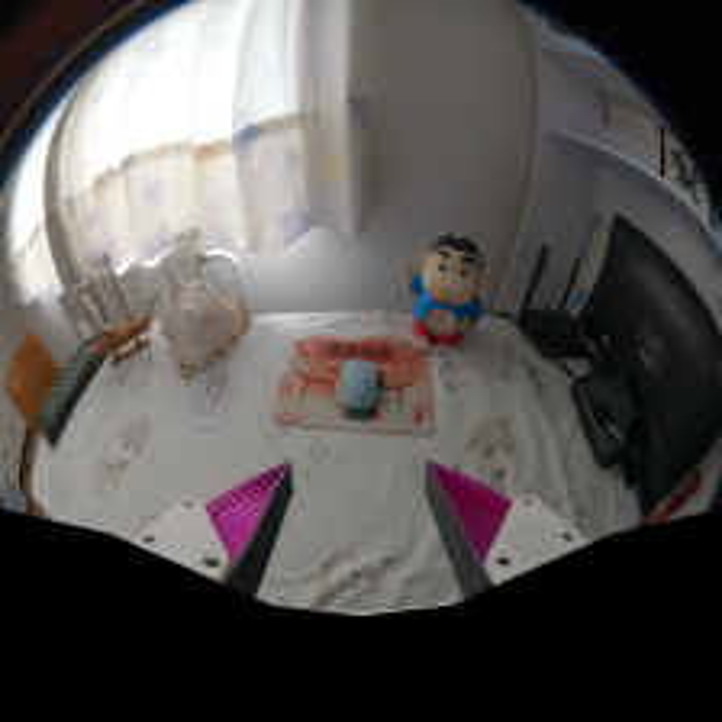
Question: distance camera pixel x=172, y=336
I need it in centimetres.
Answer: 44.5 centimetres

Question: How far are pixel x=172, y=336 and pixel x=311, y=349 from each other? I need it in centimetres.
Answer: 27.7 centimetres

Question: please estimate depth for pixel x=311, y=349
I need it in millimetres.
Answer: 536 millimetres

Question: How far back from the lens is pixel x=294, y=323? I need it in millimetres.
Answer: 587 millimetres

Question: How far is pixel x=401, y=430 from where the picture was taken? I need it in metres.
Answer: 0.426 metres

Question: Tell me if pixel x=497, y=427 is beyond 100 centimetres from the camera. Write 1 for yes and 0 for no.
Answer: 0

